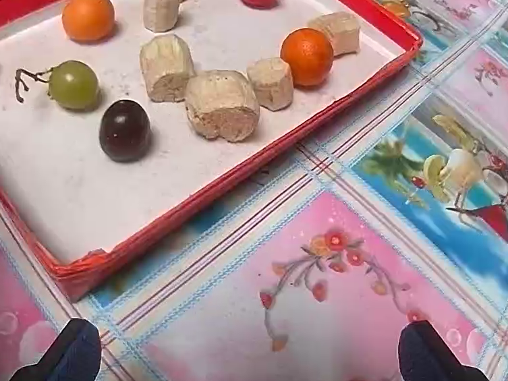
> Is the part of the tray located at (86, 213) lost if only the right half of the frame is kept?
yes
> To move the tray located at (86, 213) toward the frame edge it is already nearest, should the wrist yaw right or left?
right
